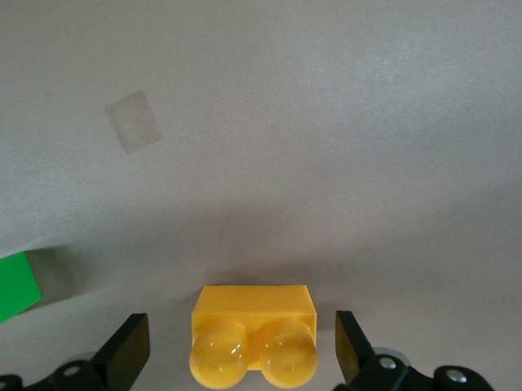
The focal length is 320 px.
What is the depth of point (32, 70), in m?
0.174
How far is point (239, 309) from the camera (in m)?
0.161
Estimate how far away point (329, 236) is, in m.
0.189
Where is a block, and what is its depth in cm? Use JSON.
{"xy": [249, 327], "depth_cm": 15.7}
